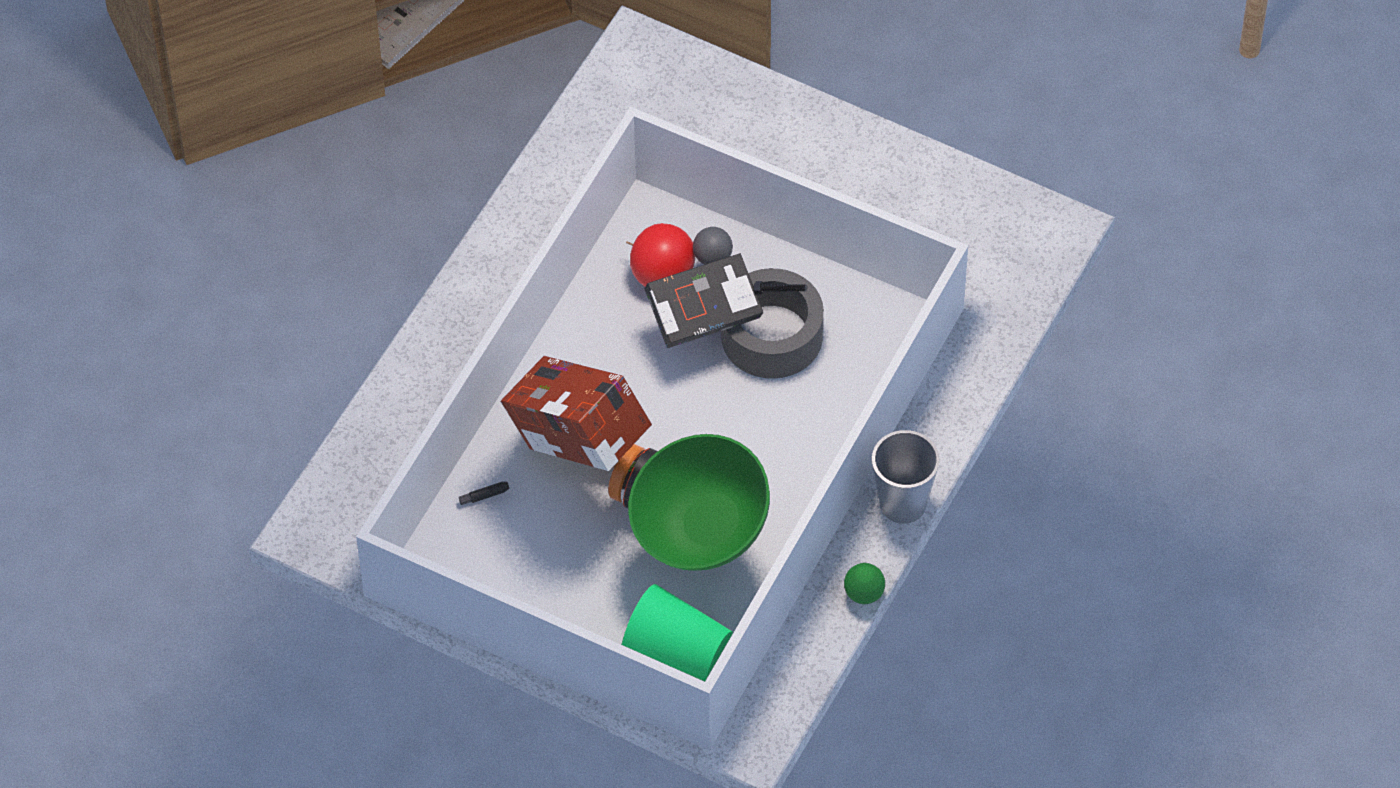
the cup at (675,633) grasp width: 0.2 ft.
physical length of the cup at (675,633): 0.3 ft.
